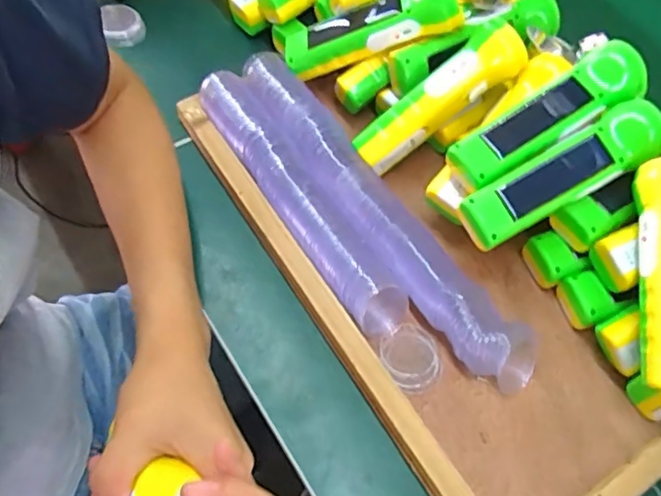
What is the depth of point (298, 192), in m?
0.464
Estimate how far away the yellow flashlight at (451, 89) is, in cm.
49.3
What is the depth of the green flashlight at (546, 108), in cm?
45.4
